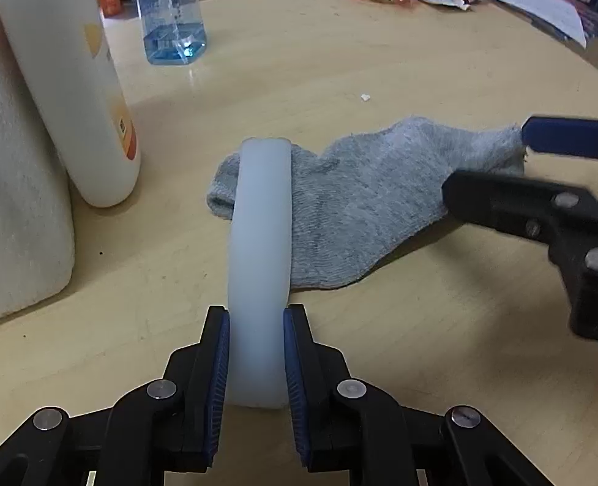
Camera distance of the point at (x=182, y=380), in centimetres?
8.7 cm

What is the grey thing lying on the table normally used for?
It is worn on a foot to keep it warm and comfortable.

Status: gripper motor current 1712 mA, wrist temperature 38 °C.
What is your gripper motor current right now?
My gripper motor current is 1712 mA.

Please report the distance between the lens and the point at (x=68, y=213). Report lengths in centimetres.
14.3 cm

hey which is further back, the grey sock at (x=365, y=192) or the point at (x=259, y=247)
the grey sock

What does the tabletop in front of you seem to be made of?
It seems to be made of light-coloured wood, or a wood-look laminate.

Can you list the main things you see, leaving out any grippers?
Table, sock, pale curved bar, bottles

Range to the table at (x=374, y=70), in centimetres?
24.5 cm

